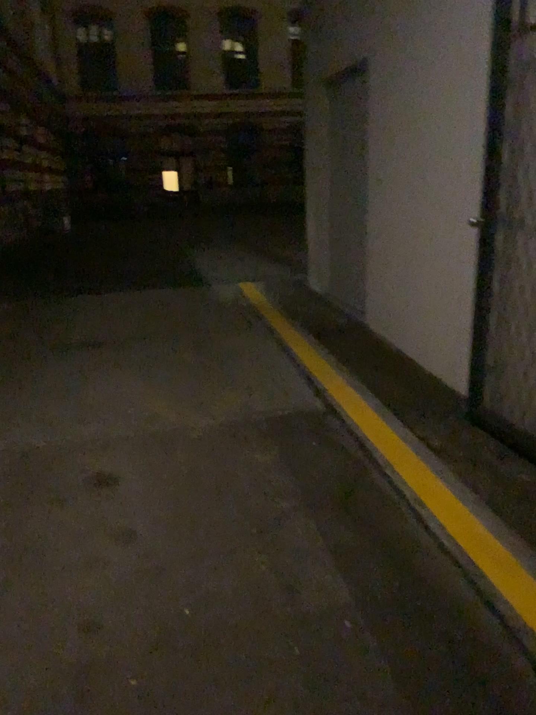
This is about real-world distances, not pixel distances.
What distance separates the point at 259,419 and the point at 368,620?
5.69ft

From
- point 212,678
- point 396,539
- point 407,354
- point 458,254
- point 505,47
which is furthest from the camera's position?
point 407,354

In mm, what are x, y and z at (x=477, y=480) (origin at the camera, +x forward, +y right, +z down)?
(2711, 968, 601)

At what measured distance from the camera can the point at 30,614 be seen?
2084mm

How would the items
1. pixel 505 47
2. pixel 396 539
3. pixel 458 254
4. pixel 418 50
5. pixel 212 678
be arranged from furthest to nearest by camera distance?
pixel 418 50
pixel 458 254
pixel 505 47
pixel 396 539
pixel 212 678

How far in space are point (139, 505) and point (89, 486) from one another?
1.14 ft

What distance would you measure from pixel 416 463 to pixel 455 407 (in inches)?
29.8

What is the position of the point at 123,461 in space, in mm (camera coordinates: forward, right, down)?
(3162, -772, 596)

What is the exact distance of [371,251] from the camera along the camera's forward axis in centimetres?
497

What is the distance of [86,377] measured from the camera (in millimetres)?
4406

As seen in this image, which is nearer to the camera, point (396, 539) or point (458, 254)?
point (396, 539)

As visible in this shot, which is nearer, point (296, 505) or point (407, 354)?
point (296, 505)

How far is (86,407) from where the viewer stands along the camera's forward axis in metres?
3.87

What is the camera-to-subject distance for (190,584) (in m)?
2.20

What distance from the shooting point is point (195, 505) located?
2.72 metres

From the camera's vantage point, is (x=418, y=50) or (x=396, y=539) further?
(x=418, y=50)

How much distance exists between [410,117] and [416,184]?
46 cm

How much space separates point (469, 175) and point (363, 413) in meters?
1.48

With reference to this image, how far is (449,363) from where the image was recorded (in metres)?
3.72

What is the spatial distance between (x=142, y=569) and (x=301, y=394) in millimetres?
1893

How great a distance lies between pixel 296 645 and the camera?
1.90 meters

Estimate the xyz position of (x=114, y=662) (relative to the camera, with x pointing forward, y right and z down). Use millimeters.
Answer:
(1861, -481, 985)

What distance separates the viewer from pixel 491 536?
2324 mm
